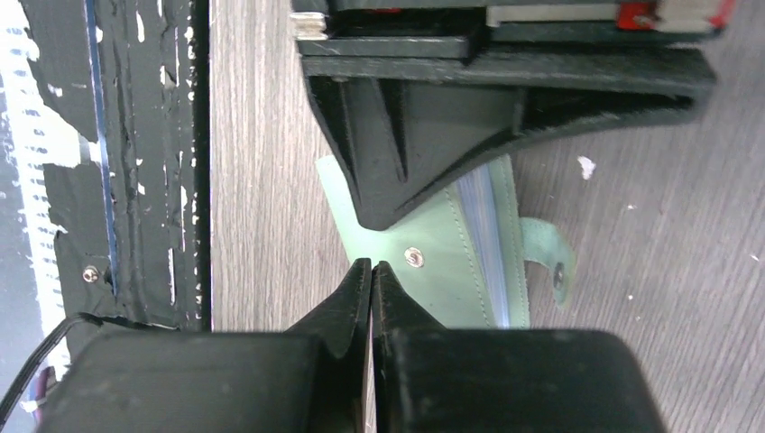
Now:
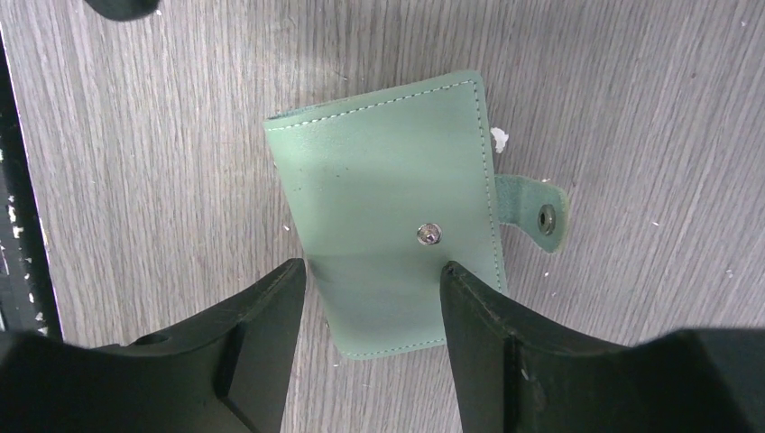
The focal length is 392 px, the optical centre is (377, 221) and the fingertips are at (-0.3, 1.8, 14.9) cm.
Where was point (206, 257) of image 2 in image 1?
[324, 251]
